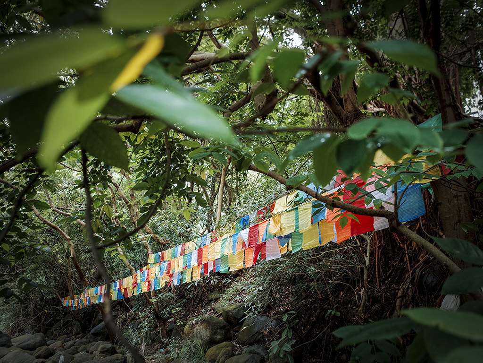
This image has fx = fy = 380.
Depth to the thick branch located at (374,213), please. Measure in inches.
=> roughly 122.8 inches
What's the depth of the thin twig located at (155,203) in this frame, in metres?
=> roughly 1.844 metres
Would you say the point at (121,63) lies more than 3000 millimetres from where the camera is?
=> nope
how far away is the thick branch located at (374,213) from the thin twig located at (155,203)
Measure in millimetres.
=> roughly 1965 millimetres
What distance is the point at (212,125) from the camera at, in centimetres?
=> roughly 95.7 centimetres
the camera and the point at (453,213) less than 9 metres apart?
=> yep
